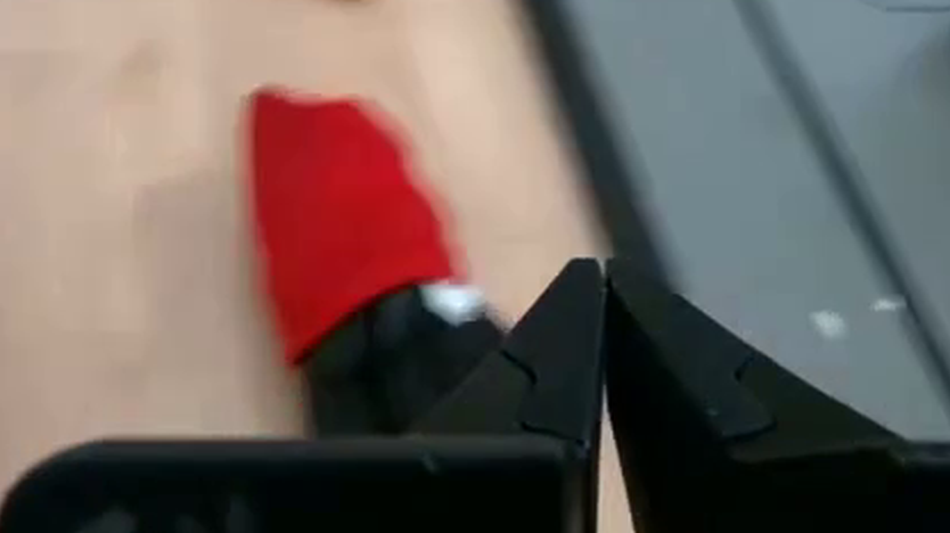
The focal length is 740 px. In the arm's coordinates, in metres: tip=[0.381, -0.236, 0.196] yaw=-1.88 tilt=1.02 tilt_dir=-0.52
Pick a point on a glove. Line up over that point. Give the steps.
Glove: at (342, 228)
Where the gripper would land: (381, 516)
Offset right in the image ~ -0.032 m
Offset up in the image ~ 0.078 m
Image right, in the arm's axes = (cos(yaw), sin(yaw)) = (cos(-1.88), sin(-1.88)) = (-0.304, -0.953)
Image up, in the arm's axes = (-sin(yaw), cos(yaw)) = (0.953, -0.304)
Move = offset right * image right + offset up * image up = -0.032 * (-0.304, -0.953) + 0.078 * (0.953, -0.304) = (0.084, 0.007) m
Goal = tip + move = (0.381, -0.236) + (0.084, 0.007) = (0.465, -0.229) m
Distance to move = sqrt(0.084**2 + 0.007**2) = 0.084 m
Lined up before moving (within 0.02 m)? 0.084 >= 0.02, so no
